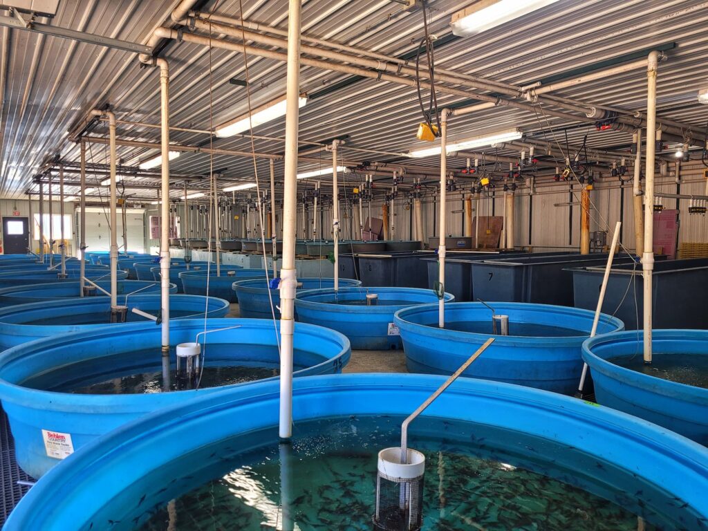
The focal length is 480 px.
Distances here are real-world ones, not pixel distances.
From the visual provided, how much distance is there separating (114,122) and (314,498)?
198 inches

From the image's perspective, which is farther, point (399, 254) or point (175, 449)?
point (399, 254)

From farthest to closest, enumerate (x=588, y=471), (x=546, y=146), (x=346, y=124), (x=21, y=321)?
(x=546, y=146), (x=346, y=124), (x=21, y=321), (x=588, y=471)

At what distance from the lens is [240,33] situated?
421cm

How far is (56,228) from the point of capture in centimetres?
2534

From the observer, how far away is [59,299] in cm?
630

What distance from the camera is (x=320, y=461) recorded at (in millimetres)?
2285

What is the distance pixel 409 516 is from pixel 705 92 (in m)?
6.08

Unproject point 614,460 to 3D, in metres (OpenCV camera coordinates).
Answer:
(1.22, 0.91, 2.26)

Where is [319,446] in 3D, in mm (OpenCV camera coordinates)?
(-172, 915, 2432)

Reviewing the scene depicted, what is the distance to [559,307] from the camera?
19.1ft

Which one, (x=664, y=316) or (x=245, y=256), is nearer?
(x=664, y=316)

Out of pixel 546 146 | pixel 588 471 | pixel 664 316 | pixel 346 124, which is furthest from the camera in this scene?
pixel 546 146

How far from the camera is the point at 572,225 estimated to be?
15398mm

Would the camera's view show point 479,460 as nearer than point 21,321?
Yes

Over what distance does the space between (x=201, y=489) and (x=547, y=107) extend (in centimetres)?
689

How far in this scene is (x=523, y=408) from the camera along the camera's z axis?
2.65m

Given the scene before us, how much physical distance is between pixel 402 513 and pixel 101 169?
12.9 m

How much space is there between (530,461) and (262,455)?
1296mm

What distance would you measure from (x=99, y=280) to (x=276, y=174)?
25.4ft

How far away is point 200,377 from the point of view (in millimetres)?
3818

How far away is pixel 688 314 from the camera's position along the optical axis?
6695mm

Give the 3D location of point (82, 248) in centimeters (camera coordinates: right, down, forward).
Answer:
(-371, -23, 659)
